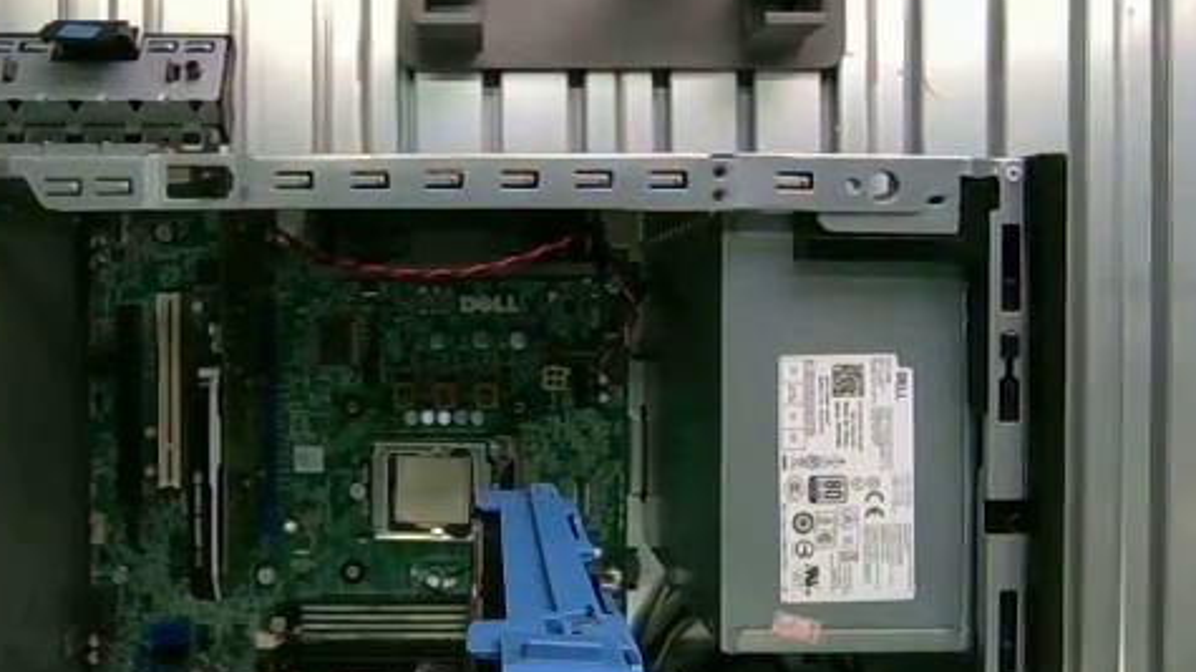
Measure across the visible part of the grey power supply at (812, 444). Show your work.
True size ≈ 11.8 cm
Edge pixels: (812, 263), (812, 640)
Apparent size = 640 - 263 = 377 px
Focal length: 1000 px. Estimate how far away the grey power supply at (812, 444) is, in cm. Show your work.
Depth = focal length × true size / apparent size = 1000 × 11.8 / 377 = 31.3 cm
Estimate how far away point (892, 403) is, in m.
0.310
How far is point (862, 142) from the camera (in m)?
0.468
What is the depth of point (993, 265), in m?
0.300
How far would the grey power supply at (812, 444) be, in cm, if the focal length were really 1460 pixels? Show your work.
Depth = focal length × true size / apparent size = 1460 × 11.8 / 377 = 45.7 cm
